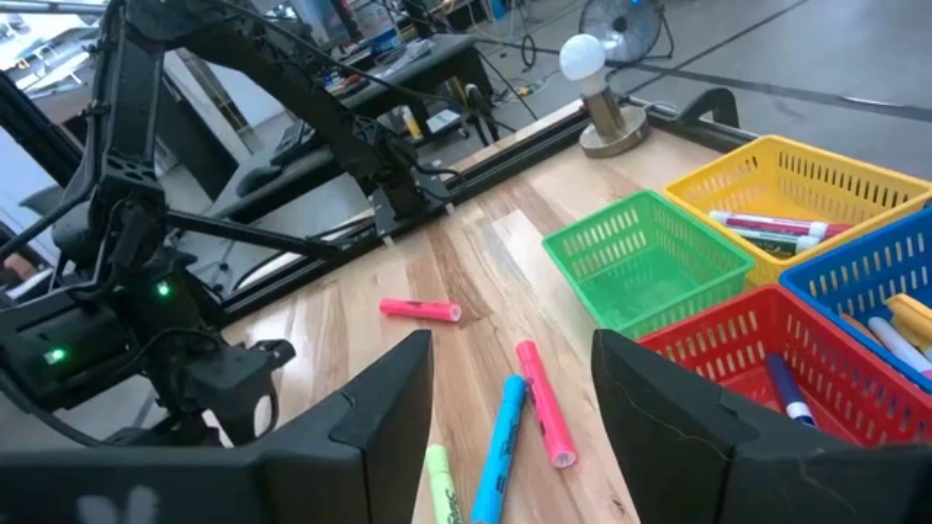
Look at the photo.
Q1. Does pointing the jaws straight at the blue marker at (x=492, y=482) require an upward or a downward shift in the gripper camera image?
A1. Down.

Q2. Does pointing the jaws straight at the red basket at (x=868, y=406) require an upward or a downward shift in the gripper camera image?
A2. Down.

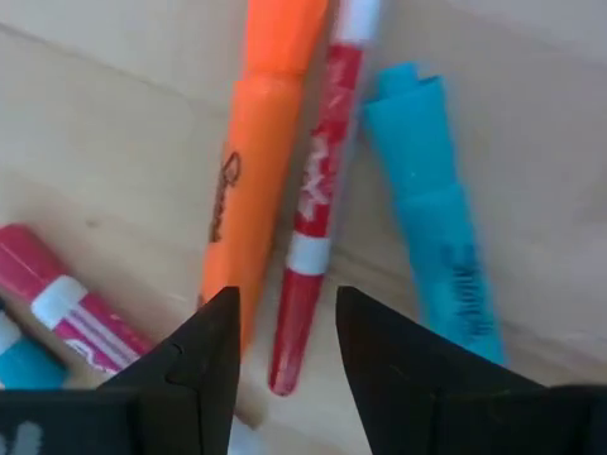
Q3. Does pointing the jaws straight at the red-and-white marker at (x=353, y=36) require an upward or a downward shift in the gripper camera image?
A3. Up.

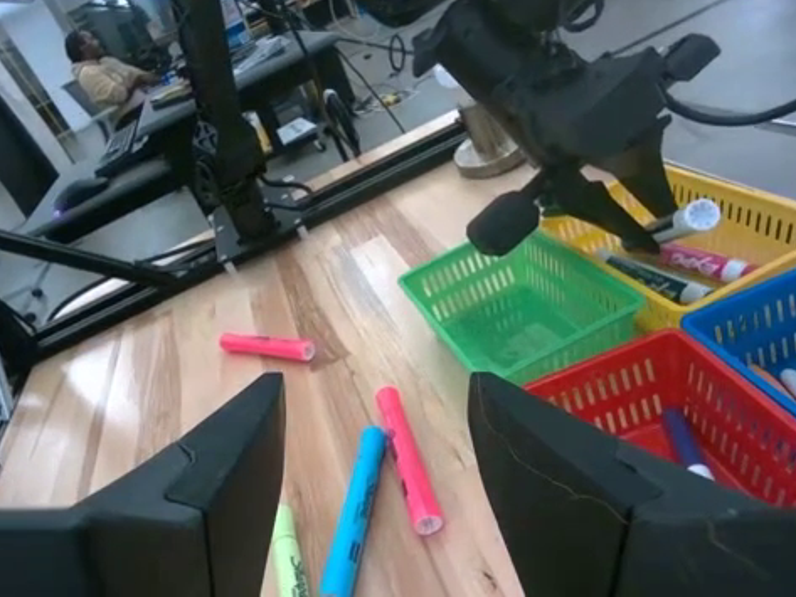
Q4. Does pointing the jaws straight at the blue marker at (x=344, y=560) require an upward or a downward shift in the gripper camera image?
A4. Down.

